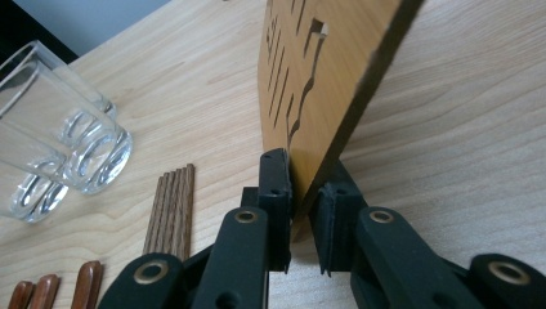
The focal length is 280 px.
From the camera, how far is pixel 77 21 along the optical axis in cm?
143.5

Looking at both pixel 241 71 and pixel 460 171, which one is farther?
pixel 241 71

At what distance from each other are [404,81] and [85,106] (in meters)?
0.221

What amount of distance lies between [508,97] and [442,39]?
5.0 cm

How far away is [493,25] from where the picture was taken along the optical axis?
14.1 cm

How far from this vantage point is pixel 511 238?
0.308 feet

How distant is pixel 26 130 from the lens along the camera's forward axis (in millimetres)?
176

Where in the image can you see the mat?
(322,71)

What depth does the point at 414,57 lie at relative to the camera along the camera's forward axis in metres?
0.153

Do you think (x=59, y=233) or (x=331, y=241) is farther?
(x=59, y=233)

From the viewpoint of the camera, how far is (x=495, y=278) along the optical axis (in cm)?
5.1

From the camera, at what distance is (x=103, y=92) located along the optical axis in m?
0.343

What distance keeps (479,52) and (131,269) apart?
0.558 ft

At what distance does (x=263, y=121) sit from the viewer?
172mm

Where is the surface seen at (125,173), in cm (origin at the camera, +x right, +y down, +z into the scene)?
(-11.8, 1.5, 22.5)

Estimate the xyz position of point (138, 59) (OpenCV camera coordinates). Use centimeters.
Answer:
(-16.6, -11.7, 34.5)

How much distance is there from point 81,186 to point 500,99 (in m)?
0.273

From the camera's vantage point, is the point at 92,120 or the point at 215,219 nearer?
the point at 215,219
